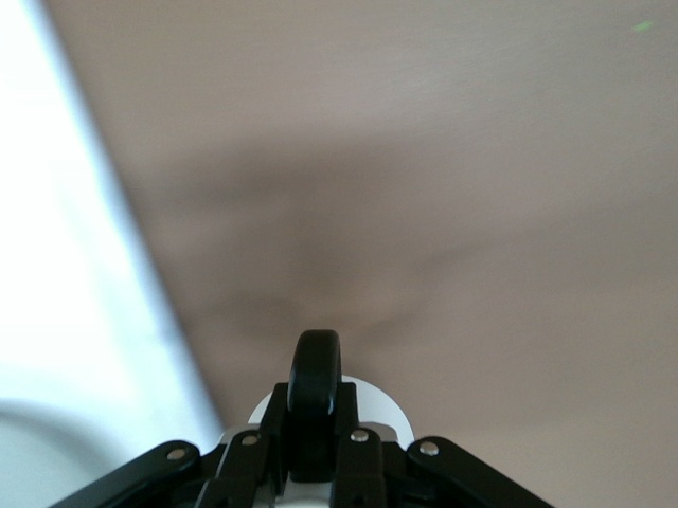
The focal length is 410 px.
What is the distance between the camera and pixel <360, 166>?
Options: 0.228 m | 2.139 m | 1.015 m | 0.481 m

0.228 m

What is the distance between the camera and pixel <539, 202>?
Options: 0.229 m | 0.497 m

0.229 m

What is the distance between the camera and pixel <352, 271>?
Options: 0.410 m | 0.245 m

0.245 m

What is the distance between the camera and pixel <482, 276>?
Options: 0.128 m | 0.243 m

0.243 m

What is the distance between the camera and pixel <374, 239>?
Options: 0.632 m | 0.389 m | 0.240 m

0.240 m

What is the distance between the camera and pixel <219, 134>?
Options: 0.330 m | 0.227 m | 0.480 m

0.227 m

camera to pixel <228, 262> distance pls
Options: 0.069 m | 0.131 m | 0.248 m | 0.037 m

0.248 m

